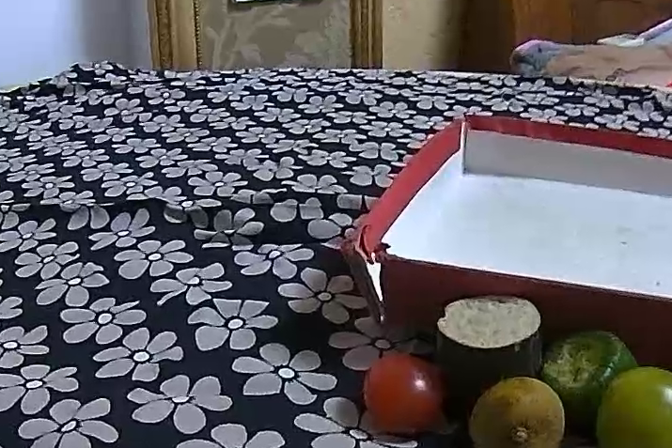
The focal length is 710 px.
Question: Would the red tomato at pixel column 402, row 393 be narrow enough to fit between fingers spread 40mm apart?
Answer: Yes.

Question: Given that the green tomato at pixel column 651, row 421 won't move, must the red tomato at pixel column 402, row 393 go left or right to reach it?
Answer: Right.

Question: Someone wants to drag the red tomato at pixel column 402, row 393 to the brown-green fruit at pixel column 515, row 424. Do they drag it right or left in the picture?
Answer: Right.

